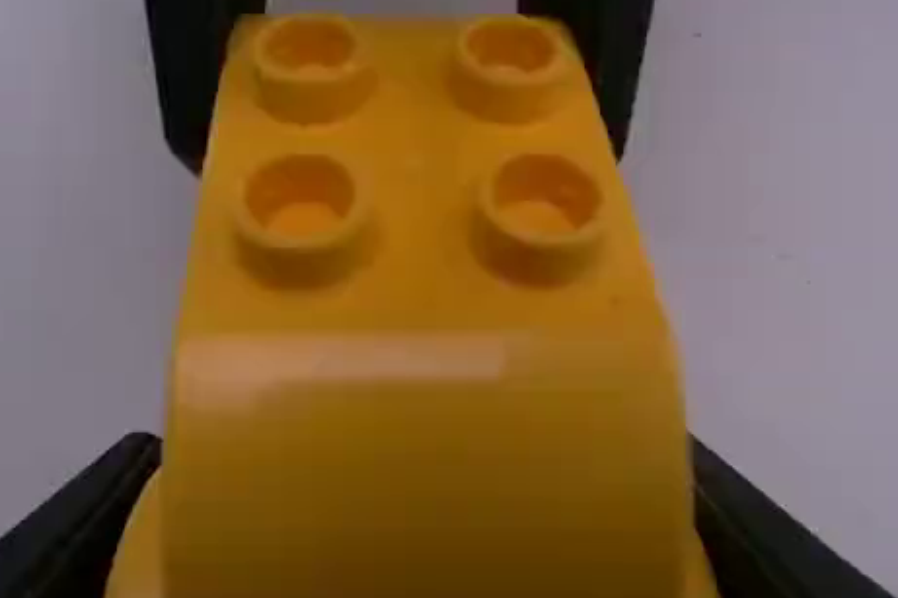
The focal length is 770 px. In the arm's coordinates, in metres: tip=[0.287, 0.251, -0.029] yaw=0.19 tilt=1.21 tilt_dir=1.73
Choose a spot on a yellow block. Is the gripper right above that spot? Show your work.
Yellow block: pixel (425, 452)
Spot straight below the gripper: (413, 474)
Error right in the picture ≈ -0.002 m
Error up in the picture ≈ -0.015 m, after correcting for the viewing angle (in raw pixels, the point is above the landing spot)
Picture right, in the arm's axes = (cos(yaw), sin(yaw)) = (cos(0.19), sin(0.19)) = (0.982, 0.189)
Picture up, in the arm's axes = (-sin(yaw), cos(yaw)) = (-0.189, 0.982)
Move = error right * picture right + error up * picture up = -0.002 * (0.982, 0.189) + (-0.015) * (-0.189, 0.982) = (0.001, -0.015) m
Target = tip + move = (0.287, 0.251) + (0.001, -0.015) = (0.288, 0.236) m
Length of the move = sqrt(0.001^2 + (-0.015)^2) = 0.015 m
Lined up (within 0.02 m)? 0.015 < 0.02, so yes
